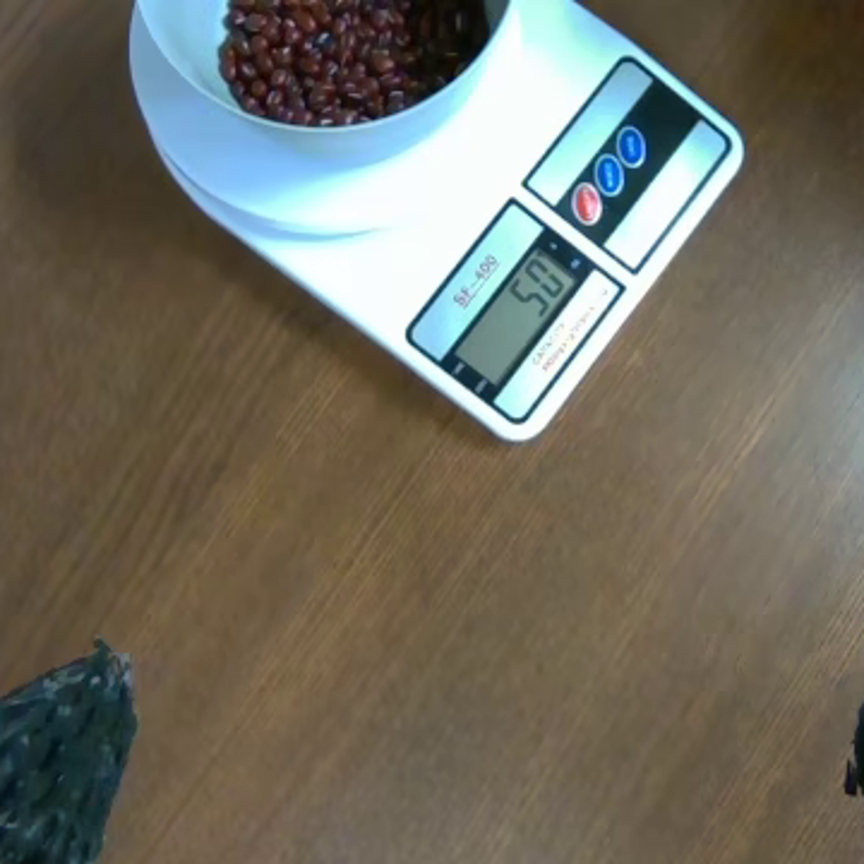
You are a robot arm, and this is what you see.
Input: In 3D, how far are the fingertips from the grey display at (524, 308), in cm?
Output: 21 cm
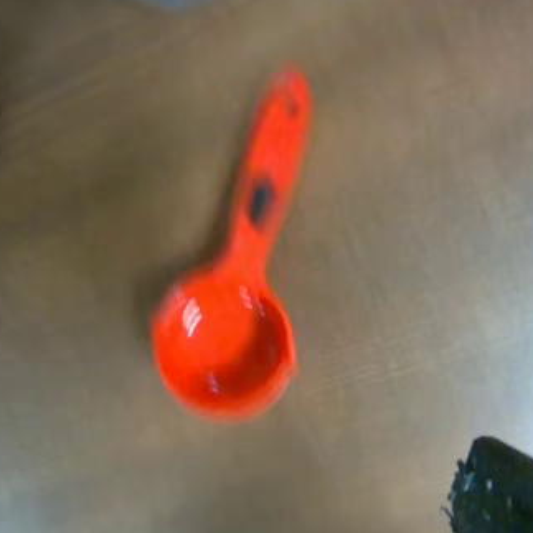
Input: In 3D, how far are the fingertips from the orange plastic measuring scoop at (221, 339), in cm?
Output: 16 cm
